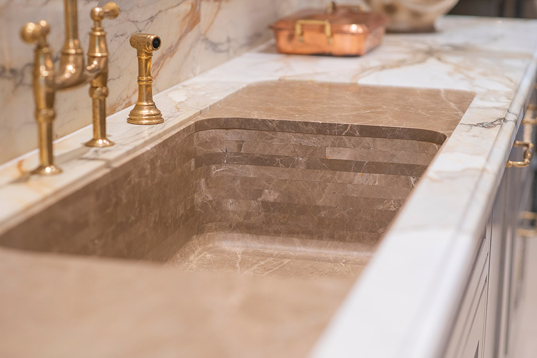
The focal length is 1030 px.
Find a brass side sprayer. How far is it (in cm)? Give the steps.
Location: (145, 80)
Edge pixels: (145, 33), (145, 124)
Span in pixels = 124 − 33 = 91 px
Real span ≈ 15.0 cm
Depth = focal length × real span / span in pixels = 1030 × 15.0 / 91 = 169.8 cm
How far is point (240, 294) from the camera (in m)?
1.18
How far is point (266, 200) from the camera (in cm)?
182.7
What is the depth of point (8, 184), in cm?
142.8
